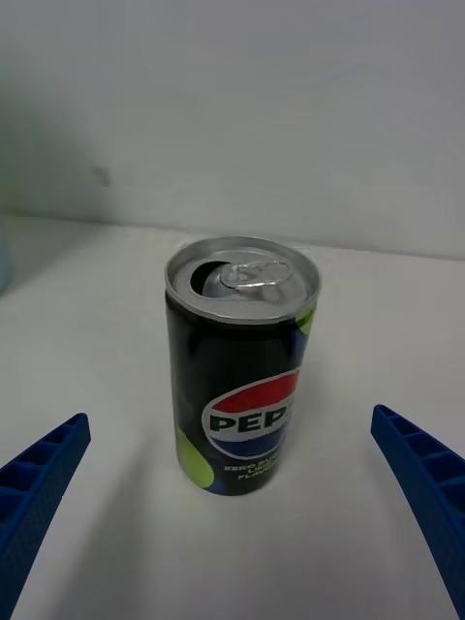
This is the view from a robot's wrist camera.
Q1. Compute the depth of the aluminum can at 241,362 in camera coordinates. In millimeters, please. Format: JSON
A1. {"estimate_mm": 119}

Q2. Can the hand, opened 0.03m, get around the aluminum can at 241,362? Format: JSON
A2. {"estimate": false}

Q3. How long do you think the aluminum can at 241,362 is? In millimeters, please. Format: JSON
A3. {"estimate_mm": 112}

